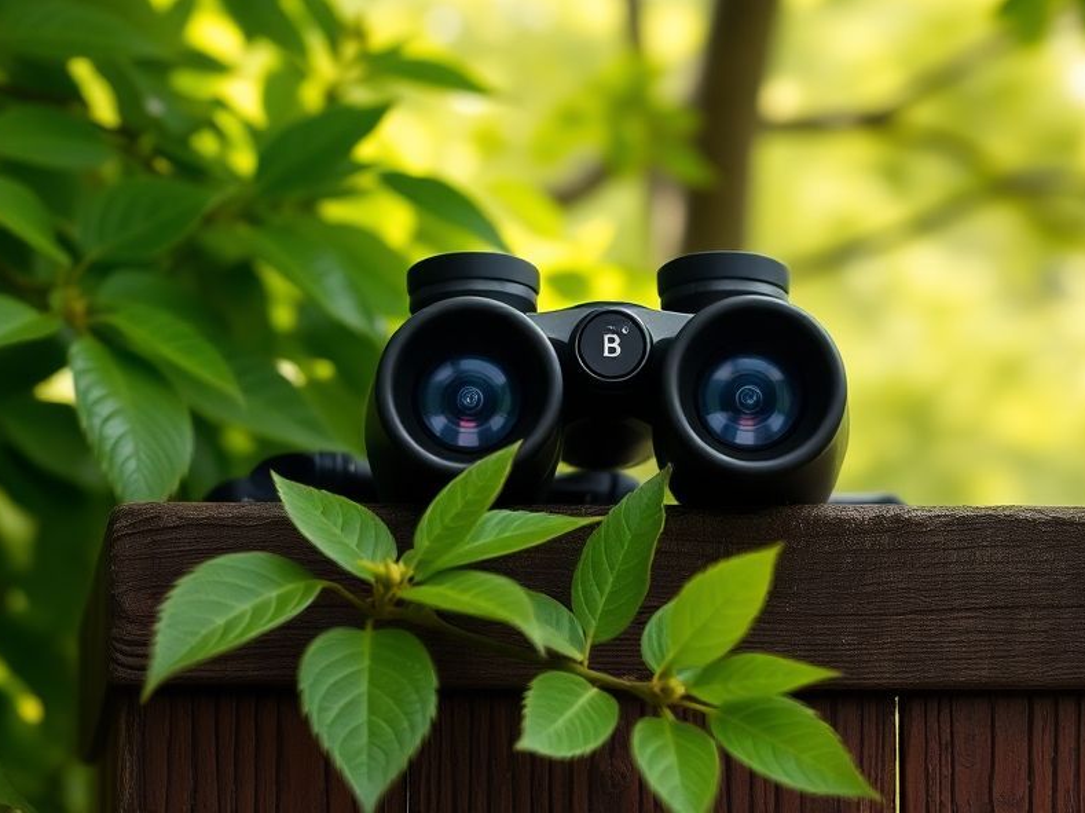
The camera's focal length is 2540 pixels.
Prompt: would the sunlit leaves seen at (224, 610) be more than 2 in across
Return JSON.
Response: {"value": false}

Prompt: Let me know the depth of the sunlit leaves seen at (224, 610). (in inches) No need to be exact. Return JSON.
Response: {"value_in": 24}

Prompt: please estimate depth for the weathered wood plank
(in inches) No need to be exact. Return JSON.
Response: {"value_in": 26}

